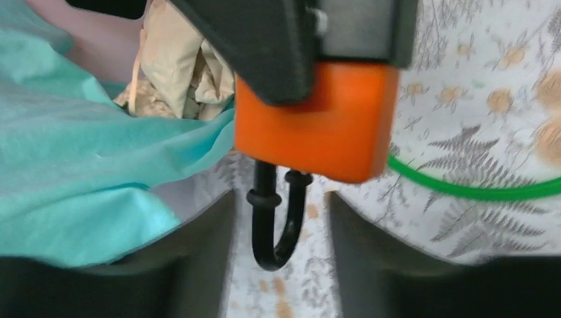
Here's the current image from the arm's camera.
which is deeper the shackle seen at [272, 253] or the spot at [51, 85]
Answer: the spot at [51, 85]
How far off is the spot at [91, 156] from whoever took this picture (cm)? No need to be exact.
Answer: 35 cm
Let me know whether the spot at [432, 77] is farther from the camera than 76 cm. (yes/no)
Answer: no
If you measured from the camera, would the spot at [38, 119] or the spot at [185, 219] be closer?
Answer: the spot at [38, 119]
